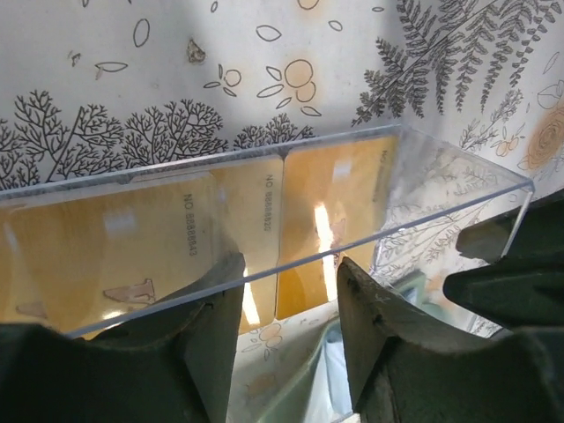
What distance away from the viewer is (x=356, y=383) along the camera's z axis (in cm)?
9.6

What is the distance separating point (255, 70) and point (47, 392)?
109 mm

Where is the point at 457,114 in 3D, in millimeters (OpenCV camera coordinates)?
(86, -48, 183)

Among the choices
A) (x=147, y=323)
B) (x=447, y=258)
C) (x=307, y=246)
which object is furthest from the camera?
(x=447, y=258)

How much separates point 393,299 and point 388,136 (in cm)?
9.0

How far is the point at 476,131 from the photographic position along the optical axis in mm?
197

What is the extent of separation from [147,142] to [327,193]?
74 mm

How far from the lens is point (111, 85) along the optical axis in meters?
0.107

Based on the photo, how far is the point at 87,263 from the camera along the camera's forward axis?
4.89 inches

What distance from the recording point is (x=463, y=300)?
147 mm

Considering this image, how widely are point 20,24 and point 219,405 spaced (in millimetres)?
107

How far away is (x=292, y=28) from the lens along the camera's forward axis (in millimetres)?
123

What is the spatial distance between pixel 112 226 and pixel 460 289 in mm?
129

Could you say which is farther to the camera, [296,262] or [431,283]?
[431,283]

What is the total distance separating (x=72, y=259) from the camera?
0.122 meters

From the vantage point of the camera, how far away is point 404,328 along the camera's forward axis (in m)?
0.076

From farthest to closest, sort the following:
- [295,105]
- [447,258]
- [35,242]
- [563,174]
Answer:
[563,174]
[447,258]
[295,105]
[35,242]

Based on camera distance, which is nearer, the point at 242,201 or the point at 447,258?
the point at 242,201

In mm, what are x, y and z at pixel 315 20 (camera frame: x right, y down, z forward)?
(11, -63, 125)

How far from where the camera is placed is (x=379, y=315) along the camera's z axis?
0.277 feet

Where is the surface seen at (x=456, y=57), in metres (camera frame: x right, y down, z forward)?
(0.076, -0.067, 0.163)

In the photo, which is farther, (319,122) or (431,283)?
(431,283)

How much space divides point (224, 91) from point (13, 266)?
0.275 ft
